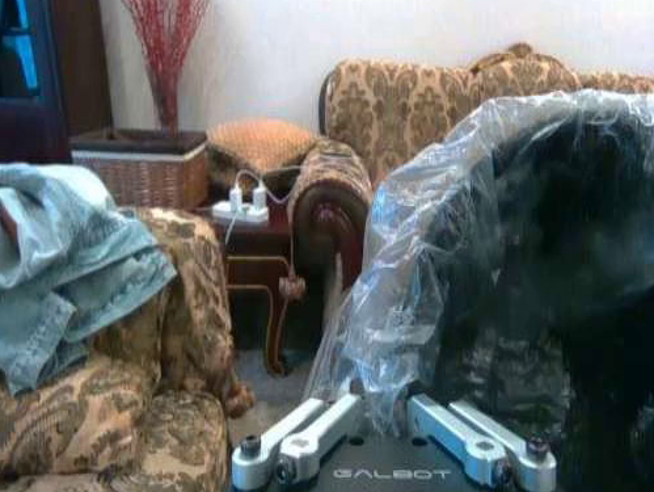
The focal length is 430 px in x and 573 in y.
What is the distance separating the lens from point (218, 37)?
7.425 ft

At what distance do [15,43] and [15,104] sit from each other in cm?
19.1

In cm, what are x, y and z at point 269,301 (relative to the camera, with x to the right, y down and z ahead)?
(-22.6, 16.2, 169.6)

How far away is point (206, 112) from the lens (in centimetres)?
235.2

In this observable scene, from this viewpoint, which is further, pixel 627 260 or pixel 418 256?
pixel 627 260

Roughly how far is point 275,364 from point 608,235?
162.7 cm

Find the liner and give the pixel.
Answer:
[456,256]

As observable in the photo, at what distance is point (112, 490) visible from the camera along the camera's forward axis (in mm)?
724

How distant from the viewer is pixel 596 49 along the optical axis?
228.1 cm

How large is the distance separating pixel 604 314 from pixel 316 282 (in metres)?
1.430

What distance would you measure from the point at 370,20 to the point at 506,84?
0.751 m

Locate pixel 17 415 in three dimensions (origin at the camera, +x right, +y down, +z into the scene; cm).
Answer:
(-52.9, 21.7, 76.0)

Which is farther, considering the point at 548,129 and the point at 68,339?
the point at 68,339

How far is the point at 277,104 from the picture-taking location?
2345 millimetres

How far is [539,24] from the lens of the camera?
88.72 inches

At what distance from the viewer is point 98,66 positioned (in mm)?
2228

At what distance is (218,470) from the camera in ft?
2.734

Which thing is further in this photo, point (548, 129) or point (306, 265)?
point (306, 265)
